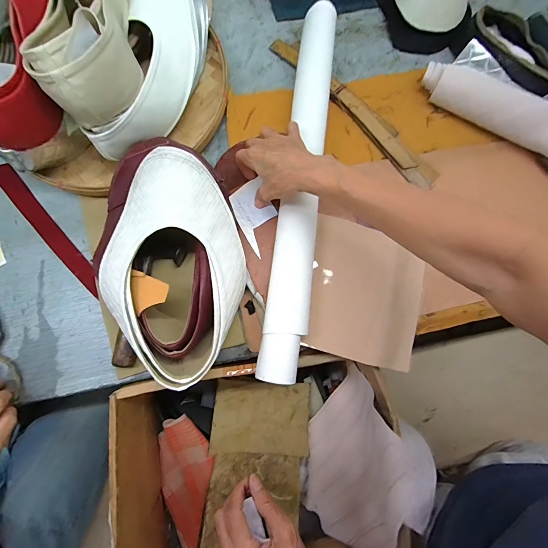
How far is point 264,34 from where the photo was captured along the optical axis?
49.8cm

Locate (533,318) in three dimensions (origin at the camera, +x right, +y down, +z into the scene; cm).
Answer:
(17.9, 3.0, 21.1)

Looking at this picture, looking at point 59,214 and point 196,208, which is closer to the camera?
point 196,208

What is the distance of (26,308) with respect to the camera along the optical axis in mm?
413

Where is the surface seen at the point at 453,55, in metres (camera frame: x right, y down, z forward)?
(0.289, -0.352, 0.494)

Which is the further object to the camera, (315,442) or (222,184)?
(315,442)

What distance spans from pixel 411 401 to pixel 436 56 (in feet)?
2.23

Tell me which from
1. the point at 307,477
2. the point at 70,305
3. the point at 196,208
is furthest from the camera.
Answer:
the point at 307,477

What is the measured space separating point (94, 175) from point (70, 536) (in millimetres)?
582

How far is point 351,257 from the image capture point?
424mm

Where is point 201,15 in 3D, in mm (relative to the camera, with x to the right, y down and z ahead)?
(-104, -371, 438)

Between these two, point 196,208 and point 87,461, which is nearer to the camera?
point 196,208

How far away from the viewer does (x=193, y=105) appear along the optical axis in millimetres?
471

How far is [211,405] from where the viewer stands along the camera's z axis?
526 millimetres

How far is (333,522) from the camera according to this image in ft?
1.70

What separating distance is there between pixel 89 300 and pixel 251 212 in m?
0.25

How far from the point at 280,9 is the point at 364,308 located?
0.50 meters

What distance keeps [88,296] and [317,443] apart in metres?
0.43

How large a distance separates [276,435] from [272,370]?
250 mm

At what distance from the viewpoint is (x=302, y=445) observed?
529 millimetres

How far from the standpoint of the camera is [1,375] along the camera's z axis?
39.1 cm

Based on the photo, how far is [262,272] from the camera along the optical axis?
0.41 meters

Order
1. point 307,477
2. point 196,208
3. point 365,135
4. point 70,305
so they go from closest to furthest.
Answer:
point 196,208 → point 70,305 → point 365,135 → point 307,477
